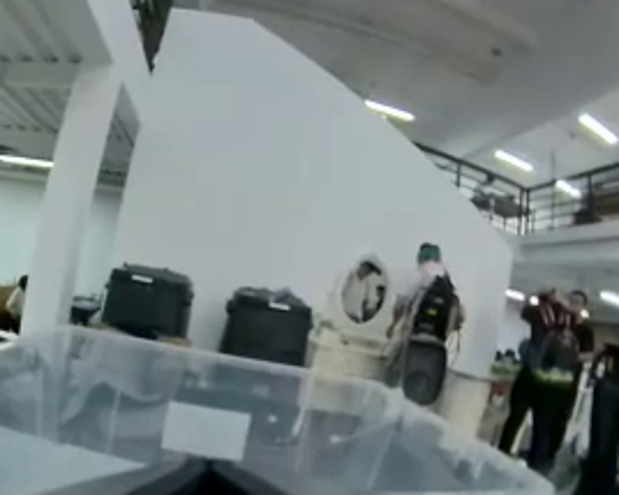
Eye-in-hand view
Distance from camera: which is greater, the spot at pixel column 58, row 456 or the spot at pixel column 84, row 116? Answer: the spot at pixel column 84, row 116
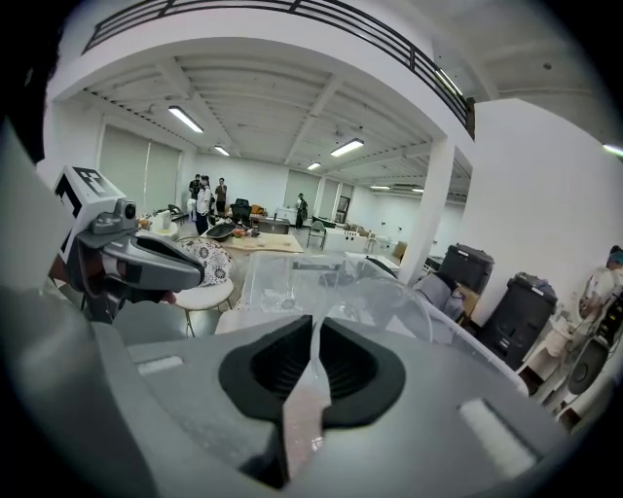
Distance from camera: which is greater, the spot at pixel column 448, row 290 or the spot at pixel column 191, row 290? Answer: the spot at pixel column 448, row 290
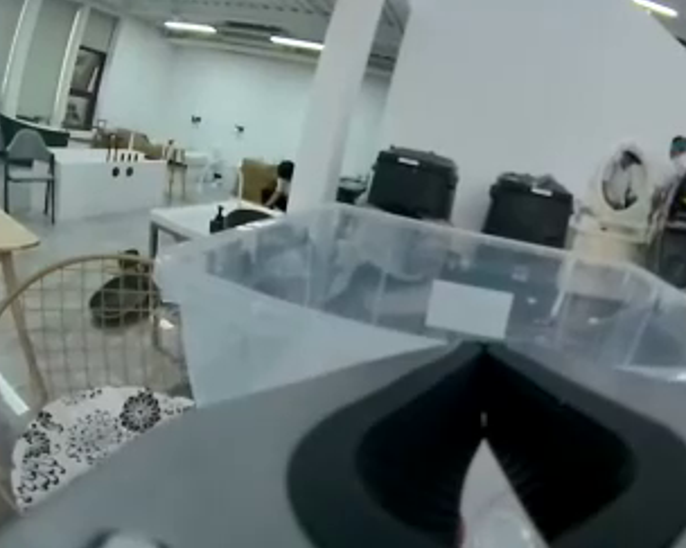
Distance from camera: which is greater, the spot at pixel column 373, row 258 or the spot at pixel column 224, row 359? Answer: the spot at pixel column 373, row 258
